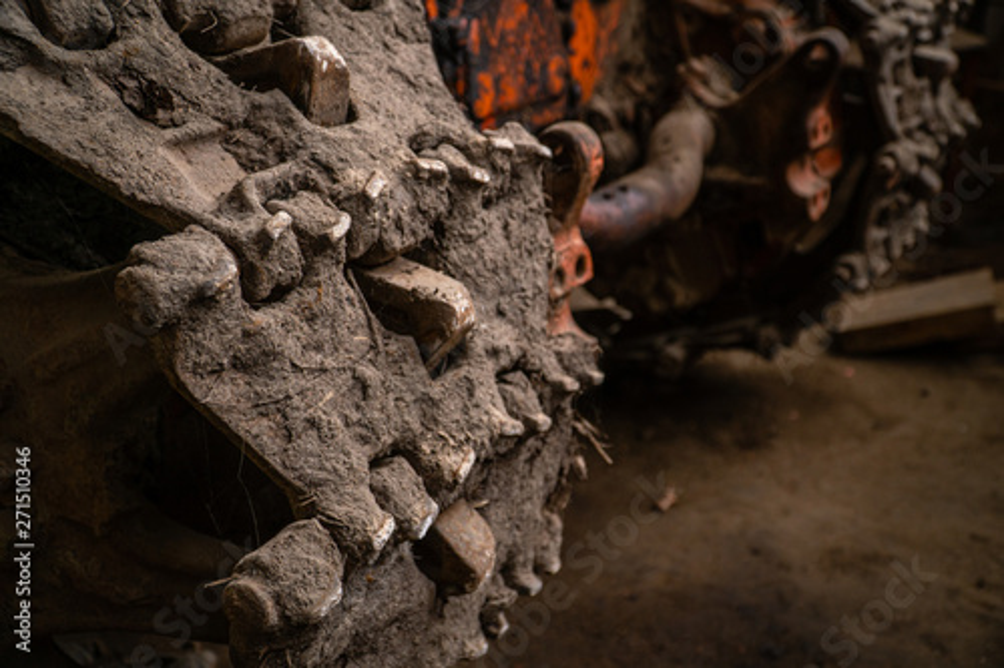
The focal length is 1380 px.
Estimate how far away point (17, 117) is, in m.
1.080
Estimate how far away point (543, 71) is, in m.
1.711
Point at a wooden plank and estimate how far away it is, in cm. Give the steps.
Pixel: (920, 313)
Edges: (838, 334), (996, 297)
Apparent span = √((996 − 838)² + (334 − 297)²) = 162 px
Real span ≈ 32.4 cm
Depth = focal length × real span / apparent span = 1380 × 32.4 / 162 = 276.0 cm
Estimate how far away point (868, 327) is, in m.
2.768
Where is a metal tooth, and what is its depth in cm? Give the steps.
Pixel: (298, 75)
Edges: (217, 59), (348, 93)
Apparent span = √((348 − 217)² + (93 − 59)²) = 135 px
Real span ≈ 11.9 cm
Depth = focal length × real span / apparent span = 1380 × 11.9 / 135 = 121.6 cm
